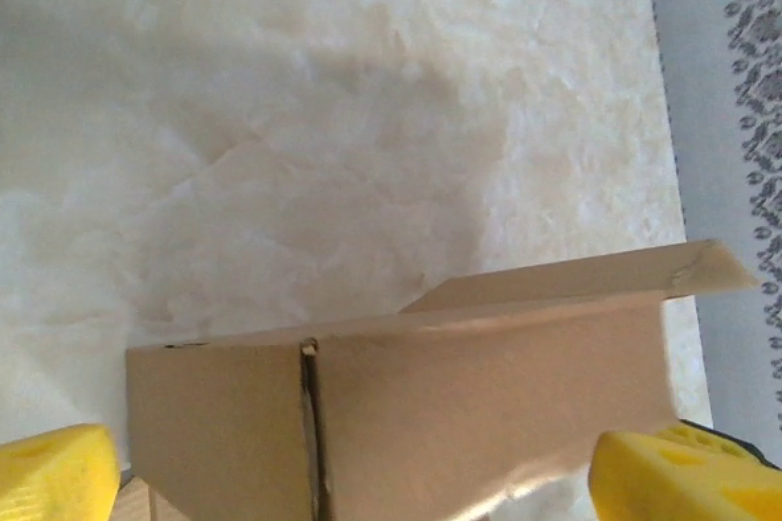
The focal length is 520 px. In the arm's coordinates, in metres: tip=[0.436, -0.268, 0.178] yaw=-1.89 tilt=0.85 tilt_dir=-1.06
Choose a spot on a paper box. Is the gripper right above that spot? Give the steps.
Paper box: at (324, 451)
Spot straight below the gripper: (322, 444)
Gap right in the picture ≈ -0.002 m
Gap up in the picture ≈ -0.001 m
Picture right, in the arm's axes = (cos(yaw), sin(yaw)) = (cos(-1.89), sin(-1.89)) = (-0.314, -0.949)
Picture up, in the arm's axes = (-sin(yaw), cos(yaw)) = (0.949, -0.314)
Move = gap right · picture right + gap up · picture up = -0.002 · (-0.314, -0.949) + (-0.001) · (0.949, -0.314) = (0.000, 0.002) m
New position = tip + move = (0.436, -0.268) + (0.000, 0.002) = (0.436, -0.266) m
Distance to move = √(0.000² + 0.002²) = 0.002 m
Lined up (within 0.02 m)? 0.002 < 0.02, so yes
